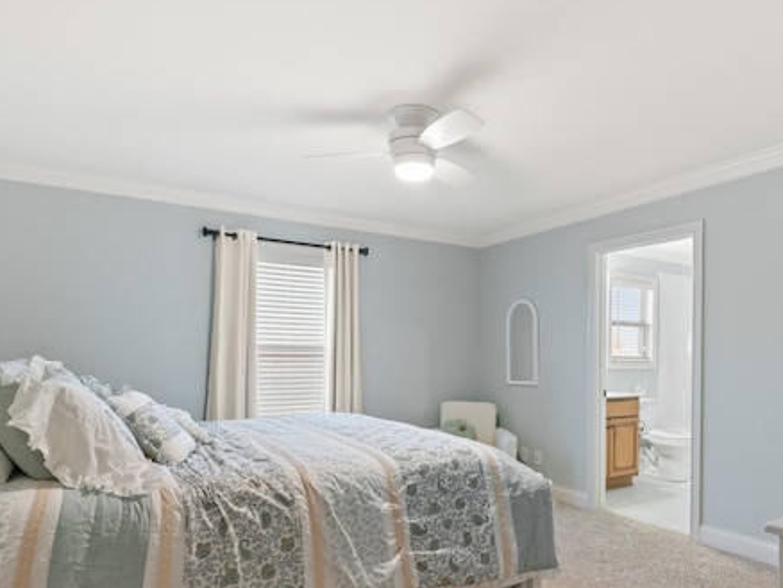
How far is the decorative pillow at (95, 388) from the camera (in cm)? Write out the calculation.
Opposite edges: (78, 374), (109, 398)
Real size ≈ 18.2 cm
Size in the image = √((109 - 78)² + (398 - 374)²) = 39 px
Focal length ≈ 520 px
Distance from the camera = focal length · real size / size in the image = 520 · 18.2 / 39 = 242.7 cm
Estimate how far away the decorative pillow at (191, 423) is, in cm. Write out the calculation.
Opposite edges: (171, 406), (208, 444)
Real size ≈ 25.4 cm
Size in the image = √((208 - 171)² + (444 - 406)²) = 53 px
Distance from the camera = focal length · real size / size in the image = 520 · 25.4 / 53 = 249.2 cm
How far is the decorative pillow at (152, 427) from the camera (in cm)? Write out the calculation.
Opposite edges: (124, 391), (183, 460)
Real size ≈ 36.4 cm
Size in the image = √((183 - 124)² + (460 - 391)²) = 91 px
Distance from the camera = focal length · real size / size in the image = 520 · 36.4 / 91 = 208.0 cm
